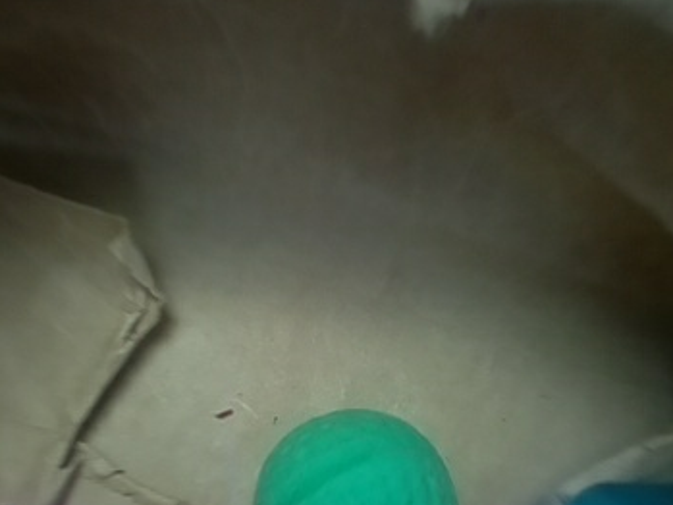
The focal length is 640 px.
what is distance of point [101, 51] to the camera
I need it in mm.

134 mm

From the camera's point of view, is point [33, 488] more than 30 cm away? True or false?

false

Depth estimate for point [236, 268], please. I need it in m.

0.156 m

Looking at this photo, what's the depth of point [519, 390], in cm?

15.0 cm

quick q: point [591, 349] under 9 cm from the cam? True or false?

false

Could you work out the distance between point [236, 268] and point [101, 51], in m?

0.057 m

